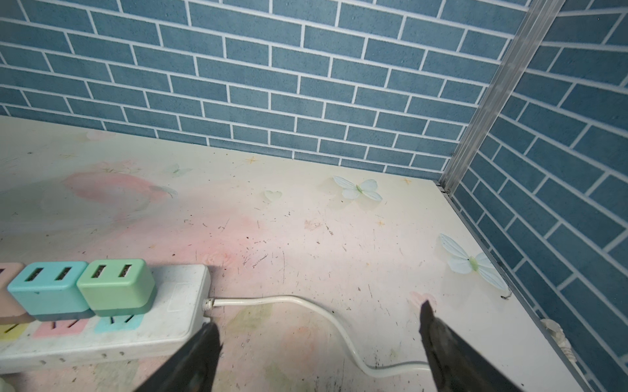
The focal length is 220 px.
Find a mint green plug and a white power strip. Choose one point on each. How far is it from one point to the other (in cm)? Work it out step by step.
Mint green plug: at (116, 283), depth: about 17.6 cm
White power strip: at (92, 340), depth: about 18.3 cm
Gap across the image: about 5.4 cm
Depth gap = 18.3 - 17.6 = 0.7 cm
Distance = sqrt(gap across the image^2 + depth gap^2) = sqrt(5.4^2 + 0.7^2) = 5.4 cm
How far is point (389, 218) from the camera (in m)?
0.43
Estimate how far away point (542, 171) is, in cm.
38.5
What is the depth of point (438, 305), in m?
0.30
